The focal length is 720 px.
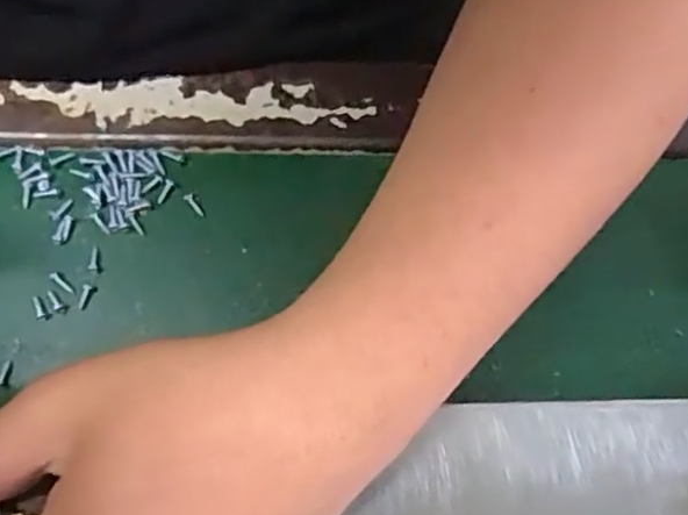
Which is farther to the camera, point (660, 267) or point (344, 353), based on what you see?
point (660, 267)

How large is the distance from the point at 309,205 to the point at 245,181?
0.027 m

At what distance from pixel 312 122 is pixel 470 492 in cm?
15.3

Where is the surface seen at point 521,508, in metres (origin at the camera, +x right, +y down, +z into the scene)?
(0.059, 0.083, 0.225)

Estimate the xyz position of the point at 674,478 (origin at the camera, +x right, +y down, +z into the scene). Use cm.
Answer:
(11.2, 7.5, 22.9)

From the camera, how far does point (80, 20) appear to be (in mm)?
272

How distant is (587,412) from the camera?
9.16 inches

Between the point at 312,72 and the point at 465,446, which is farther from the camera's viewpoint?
the point at 312,72

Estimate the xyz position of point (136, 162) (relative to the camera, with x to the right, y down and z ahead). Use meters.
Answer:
(-0.078, -0.035, 0.285)

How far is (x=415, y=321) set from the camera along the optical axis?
0.627 ft

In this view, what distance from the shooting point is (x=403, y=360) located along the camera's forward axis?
0.620 feet

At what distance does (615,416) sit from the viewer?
233 millimetres

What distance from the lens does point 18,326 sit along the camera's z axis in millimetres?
268

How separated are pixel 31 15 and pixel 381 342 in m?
0.177

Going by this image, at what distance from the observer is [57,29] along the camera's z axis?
10.72 inches

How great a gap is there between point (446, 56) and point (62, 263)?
0.522ft

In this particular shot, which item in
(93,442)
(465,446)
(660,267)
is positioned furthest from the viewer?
(660,267)

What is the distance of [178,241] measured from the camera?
0.913 feet

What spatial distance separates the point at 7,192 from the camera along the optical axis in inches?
11.18

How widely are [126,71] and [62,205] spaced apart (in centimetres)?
5.7

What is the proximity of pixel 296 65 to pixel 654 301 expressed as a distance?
0.169m

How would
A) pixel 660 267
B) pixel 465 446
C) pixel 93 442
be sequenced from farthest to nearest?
pixel 660 267
pixel 465 446
pixel 93 442
